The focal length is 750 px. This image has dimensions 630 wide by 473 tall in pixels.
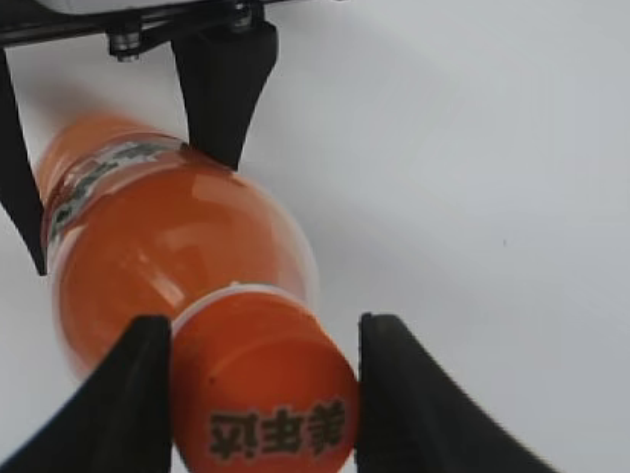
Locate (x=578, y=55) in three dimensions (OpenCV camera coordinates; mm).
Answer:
(145, -100, 422)

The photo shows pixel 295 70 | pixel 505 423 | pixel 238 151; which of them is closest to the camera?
pixel 238 151

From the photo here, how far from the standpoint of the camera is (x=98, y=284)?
0.15m

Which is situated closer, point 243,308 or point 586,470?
point 243,308

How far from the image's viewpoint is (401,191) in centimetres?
39.7

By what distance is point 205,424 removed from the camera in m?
0.11

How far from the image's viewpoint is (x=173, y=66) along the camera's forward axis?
0.34 m

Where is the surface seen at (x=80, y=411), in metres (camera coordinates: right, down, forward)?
(-0.028, 0.021, 0.088)

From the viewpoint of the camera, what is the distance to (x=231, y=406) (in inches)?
4.28

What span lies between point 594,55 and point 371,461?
0.38 metres

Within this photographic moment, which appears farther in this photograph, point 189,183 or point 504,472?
point 189,183

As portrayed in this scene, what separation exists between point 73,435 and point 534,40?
380mm

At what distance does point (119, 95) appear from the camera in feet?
1.09

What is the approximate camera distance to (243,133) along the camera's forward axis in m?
0.25

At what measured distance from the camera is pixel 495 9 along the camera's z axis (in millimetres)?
398

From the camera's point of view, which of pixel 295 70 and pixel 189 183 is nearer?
pixel 189 183

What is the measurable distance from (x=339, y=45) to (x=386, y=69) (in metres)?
0.03

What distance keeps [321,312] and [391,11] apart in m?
0.16

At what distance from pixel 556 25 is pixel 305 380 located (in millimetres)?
356

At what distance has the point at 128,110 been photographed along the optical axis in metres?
0.33

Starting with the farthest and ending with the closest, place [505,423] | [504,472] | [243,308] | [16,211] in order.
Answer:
1. [505,423]
2. [16,211]
3. [243,308]
4. [504,472]

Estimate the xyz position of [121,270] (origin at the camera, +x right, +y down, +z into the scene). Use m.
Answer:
(-0.039, 0.007, 0.150)

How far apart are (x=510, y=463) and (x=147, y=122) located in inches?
11.28
